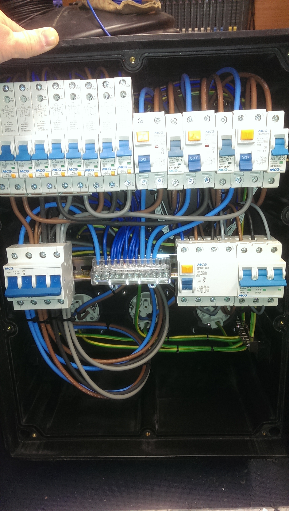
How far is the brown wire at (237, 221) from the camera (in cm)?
49.0
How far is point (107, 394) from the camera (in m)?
0.504
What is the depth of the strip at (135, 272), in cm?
50.5
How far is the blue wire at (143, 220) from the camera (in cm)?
47.7
